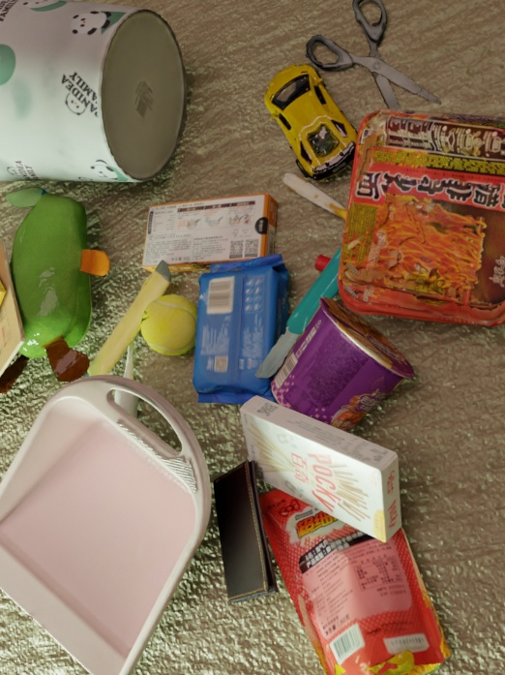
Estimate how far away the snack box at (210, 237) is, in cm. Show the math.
Edge pixels: (144, 240), (276, 226)
True span across the line of sight ≈ 14.6 cm
Span in the image = √((276 - 144)² + (240 - 226)²) = 133 px
Focal length ≈ 890 px
Distance = focal length · true span / span in the image = 890 · 14.6 / 133 = 97.7 cm
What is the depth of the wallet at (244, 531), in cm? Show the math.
Edge pixels: (229, 470), (253, 598)
True span across the line of sight ≈ 12.4 cm
Span in the image = √((253 - 229)² + (598 - 470)²) = 130 px
Distance = focal length · true span / span in the image = 890 · 12.4 / 130 = 84.9 cm
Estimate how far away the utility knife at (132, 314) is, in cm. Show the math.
Edge pixels: (168, 265), (93, 376)
True span across the line of sight ≈ 14.6 cm
Span in the image = √((168 - 93)² + (376 - 265)²) = 134 px
Distance = focal length · true span / span in the image = 890 · 14.6 / 134 = 97.0 cm
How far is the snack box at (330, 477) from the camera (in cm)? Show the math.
Edge pixels: (241, 426), (400, 500)
True span across the line of sight ≈ 15.5 cm
Span in the image = √((400 - 241)² + (500 - 426)²) = 175 px
Distance = focal length · true span / span in the image = 890 · 15.5 / 175 = 78.8 cm
